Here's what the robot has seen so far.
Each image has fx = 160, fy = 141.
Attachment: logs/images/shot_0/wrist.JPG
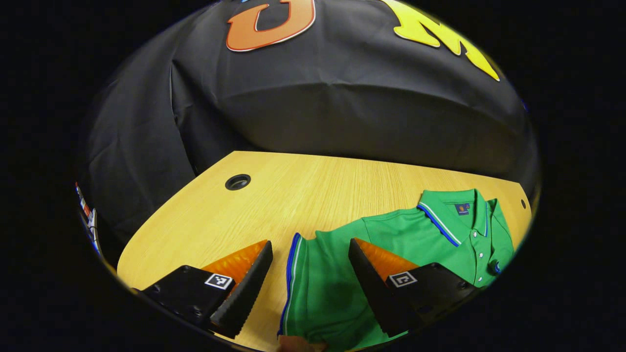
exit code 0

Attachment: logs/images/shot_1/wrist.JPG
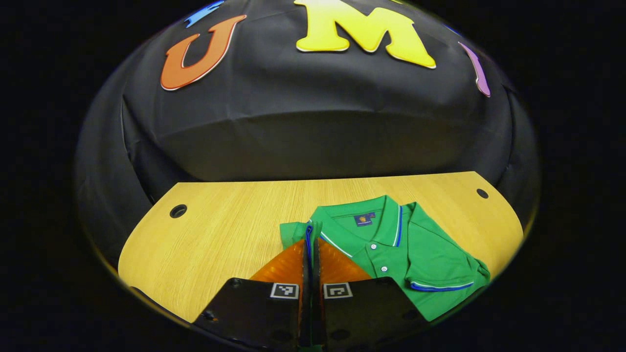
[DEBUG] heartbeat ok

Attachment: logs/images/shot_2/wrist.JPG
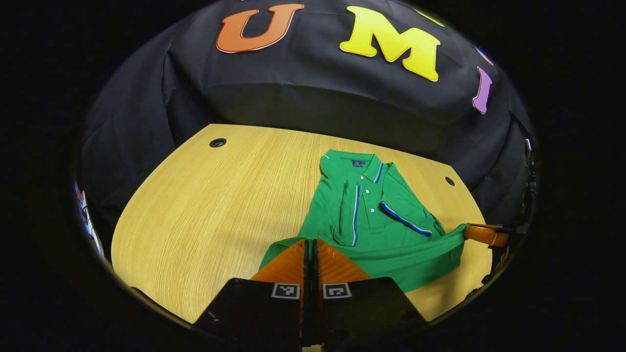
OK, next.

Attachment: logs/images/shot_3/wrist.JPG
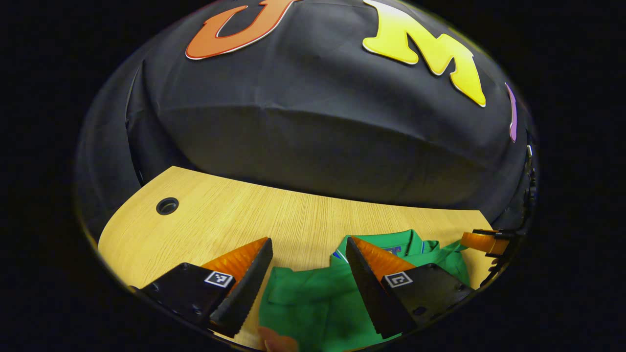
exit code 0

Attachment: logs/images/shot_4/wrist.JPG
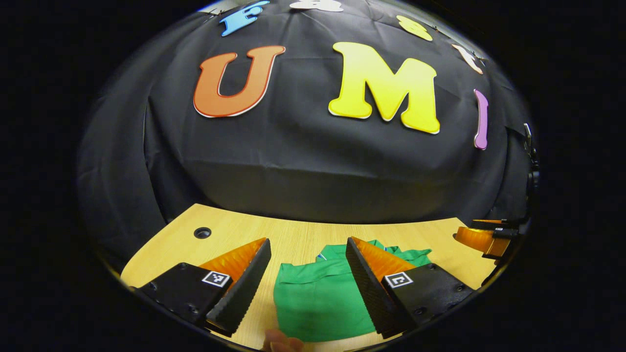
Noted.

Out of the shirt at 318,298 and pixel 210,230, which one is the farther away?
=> pixel 210,230
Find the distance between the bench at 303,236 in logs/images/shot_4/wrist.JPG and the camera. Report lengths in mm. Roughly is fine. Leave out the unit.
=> 361
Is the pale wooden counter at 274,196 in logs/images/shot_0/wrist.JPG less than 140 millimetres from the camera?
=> no
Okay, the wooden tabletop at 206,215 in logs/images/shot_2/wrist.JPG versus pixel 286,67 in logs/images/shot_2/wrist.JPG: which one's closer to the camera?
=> wooden tabletop at 206,215 in logs/images/shot_2/wrist.JPG
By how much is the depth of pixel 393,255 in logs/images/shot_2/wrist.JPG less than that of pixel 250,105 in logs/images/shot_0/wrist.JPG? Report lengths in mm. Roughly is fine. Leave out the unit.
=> 103
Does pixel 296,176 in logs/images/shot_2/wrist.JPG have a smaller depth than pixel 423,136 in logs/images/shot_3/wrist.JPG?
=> no
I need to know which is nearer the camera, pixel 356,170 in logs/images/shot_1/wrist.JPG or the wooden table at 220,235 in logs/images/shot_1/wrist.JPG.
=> wooden table at 220,235 in logs/images/shot_1/wrist.JPG
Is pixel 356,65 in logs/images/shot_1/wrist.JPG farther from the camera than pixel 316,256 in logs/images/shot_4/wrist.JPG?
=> no
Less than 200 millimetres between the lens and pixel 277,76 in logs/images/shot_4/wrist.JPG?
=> no
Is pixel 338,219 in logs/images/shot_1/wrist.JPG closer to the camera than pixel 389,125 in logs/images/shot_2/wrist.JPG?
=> yes
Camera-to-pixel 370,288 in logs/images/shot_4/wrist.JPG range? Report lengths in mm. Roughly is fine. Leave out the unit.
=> 71
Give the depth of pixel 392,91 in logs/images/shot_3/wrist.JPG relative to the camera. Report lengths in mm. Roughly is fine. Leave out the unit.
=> 186
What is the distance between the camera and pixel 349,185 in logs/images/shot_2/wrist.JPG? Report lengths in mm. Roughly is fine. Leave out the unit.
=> 306
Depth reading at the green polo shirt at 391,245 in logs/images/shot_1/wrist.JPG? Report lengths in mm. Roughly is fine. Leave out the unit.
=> 175
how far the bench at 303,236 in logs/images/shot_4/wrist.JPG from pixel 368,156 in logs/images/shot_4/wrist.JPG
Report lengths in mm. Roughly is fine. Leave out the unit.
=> 273
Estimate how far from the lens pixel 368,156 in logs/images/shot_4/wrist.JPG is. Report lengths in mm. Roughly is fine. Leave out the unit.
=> 359
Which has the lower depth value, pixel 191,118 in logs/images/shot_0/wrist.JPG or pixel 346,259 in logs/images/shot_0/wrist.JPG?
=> pixel 346,259 in logs/images/shot_0/wrist.JPG
